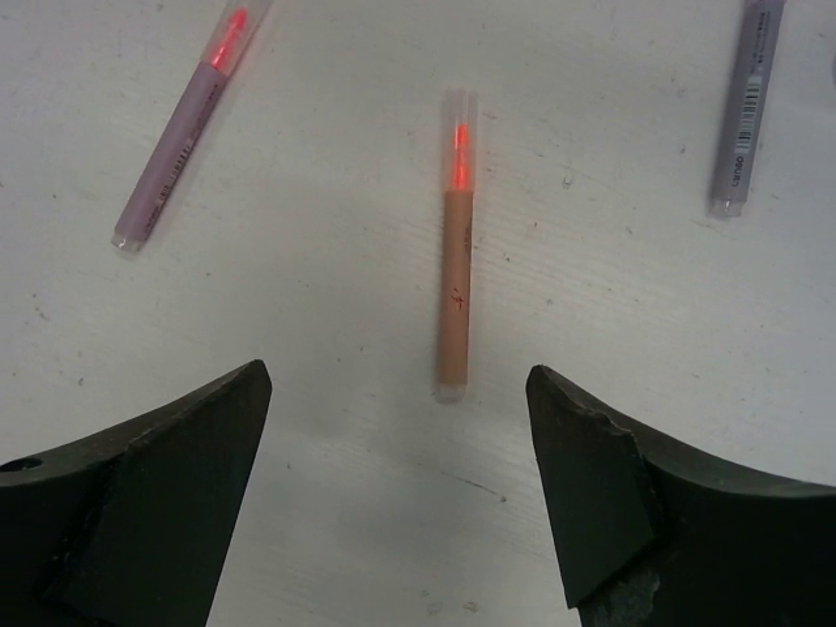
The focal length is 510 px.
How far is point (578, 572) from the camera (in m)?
0.107
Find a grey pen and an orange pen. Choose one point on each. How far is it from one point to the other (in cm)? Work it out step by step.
Grey pen: at (747, 97), depth ≈ 19.1 cm
Orange pen: at (460, 129), depth ≈ 19.9 cm
Offset across the image ≈ 10.9 cm
Depth offset = 19.9 − 19.1 = 0.8 cm
Distance = √(offset across the image² + depth offset²) = √(10.9² + 0.8²) = 10.9 cm
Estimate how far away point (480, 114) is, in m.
0.204
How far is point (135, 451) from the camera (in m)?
0.084
